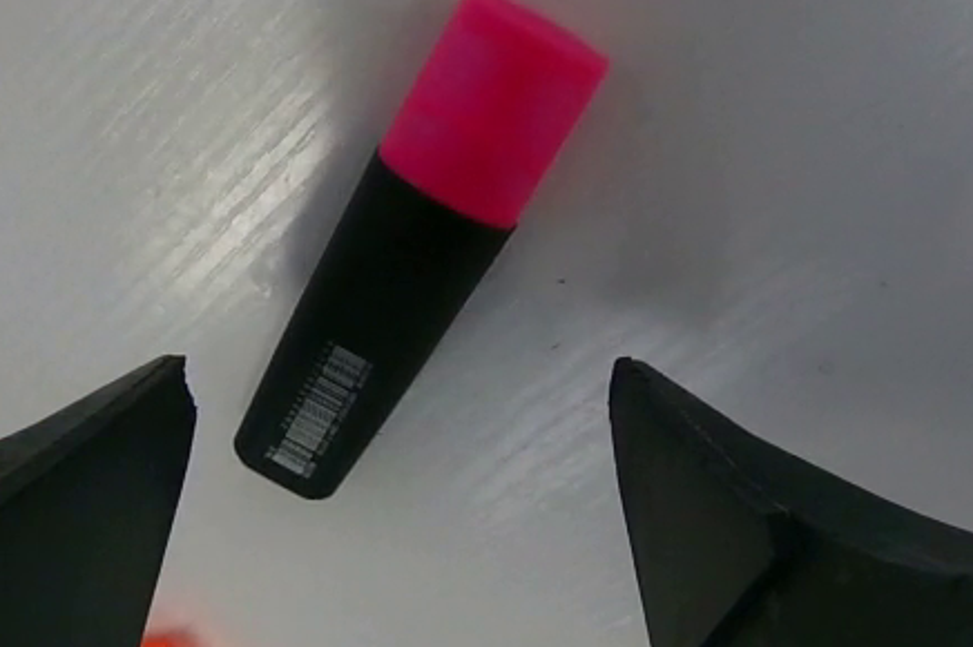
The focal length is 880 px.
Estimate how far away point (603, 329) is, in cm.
16.7
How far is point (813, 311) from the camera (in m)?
0.159
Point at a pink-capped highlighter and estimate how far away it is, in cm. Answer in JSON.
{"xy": [498, 97], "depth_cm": 13.9}
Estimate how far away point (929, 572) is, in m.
0.060
